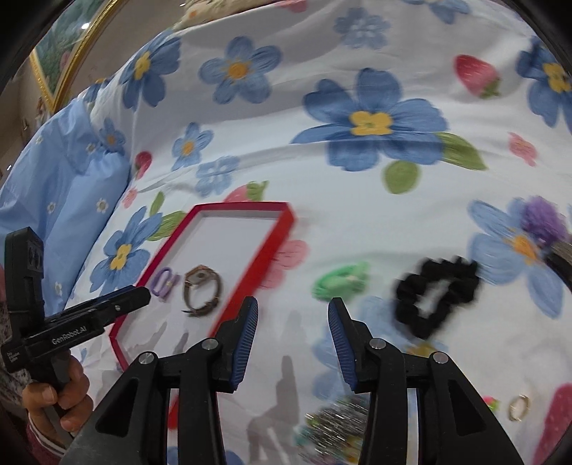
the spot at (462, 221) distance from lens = 18.8 centimeters.
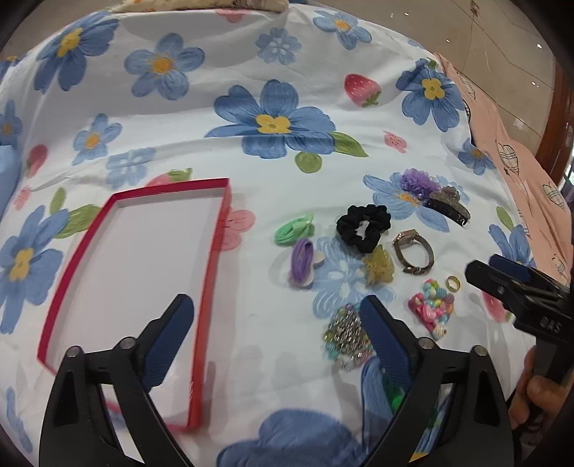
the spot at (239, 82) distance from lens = 41.4 centimeters.
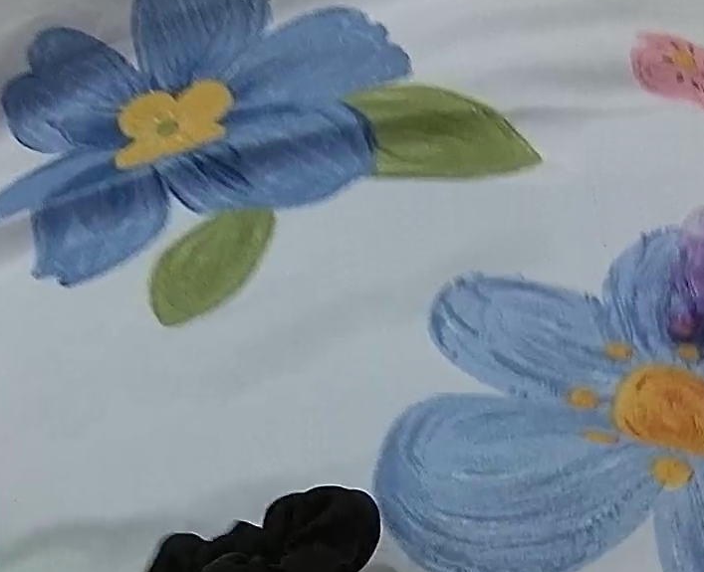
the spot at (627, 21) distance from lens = 33.6 centimeters.
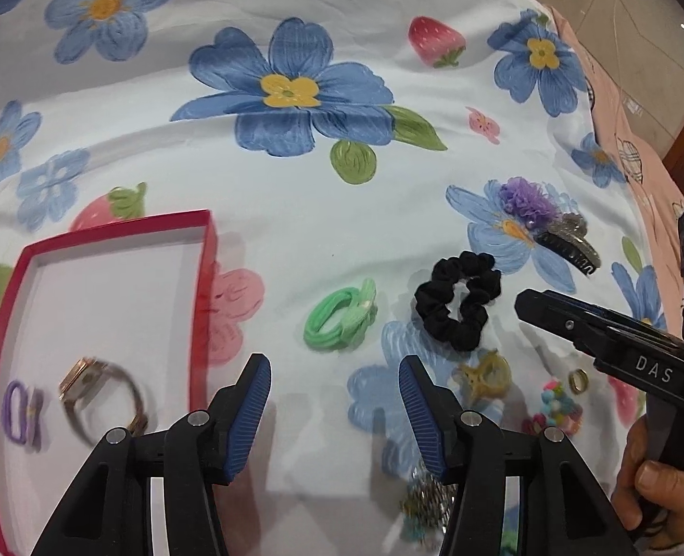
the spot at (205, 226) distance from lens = 20.0 centimeters.
